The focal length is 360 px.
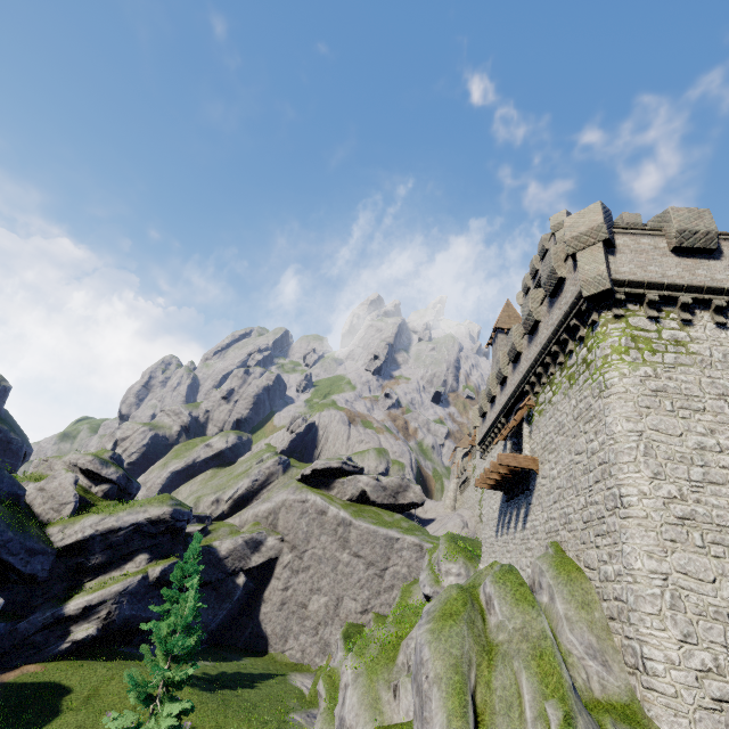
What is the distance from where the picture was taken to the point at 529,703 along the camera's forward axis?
7605 millimetres

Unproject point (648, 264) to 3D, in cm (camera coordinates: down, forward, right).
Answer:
(-352, 1288, 1004)

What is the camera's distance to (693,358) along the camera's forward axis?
11.5 meters

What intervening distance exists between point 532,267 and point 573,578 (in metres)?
30.4

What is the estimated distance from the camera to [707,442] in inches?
402

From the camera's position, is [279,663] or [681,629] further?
[279,663]

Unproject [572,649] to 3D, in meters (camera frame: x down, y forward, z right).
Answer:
(7.52, 9.61, 5.48)

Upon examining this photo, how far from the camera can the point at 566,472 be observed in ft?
45.3

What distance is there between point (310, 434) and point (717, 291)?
73570mm

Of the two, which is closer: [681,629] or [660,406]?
[681,629]

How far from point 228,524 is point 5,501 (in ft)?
79.4

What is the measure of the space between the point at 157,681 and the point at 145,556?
19849mm

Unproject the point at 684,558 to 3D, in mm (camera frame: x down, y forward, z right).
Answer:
(4766, 8945, 7841)

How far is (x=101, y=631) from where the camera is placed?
1220 inches

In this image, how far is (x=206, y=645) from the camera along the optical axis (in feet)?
133

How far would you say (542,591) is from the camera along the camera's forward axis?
39.0 ft

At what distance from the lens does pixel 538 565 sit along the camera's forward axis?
1273 centimetres

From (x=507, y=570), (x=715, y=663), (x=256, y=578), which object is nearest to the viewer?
(x=715, y=663)

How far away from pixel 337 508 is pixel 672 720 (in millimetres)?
41687

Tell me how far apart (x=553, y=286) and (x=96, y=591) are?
4185 centimetres

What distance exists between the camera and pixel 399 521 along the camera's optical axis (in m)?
48.4

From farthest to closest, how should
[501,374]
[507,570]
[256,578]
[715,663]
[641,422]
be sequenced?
[256,578]
[501,374]
[507,570]
[641,422]
[715,663]

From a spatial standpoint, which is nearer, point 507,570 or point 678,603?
point 678,603
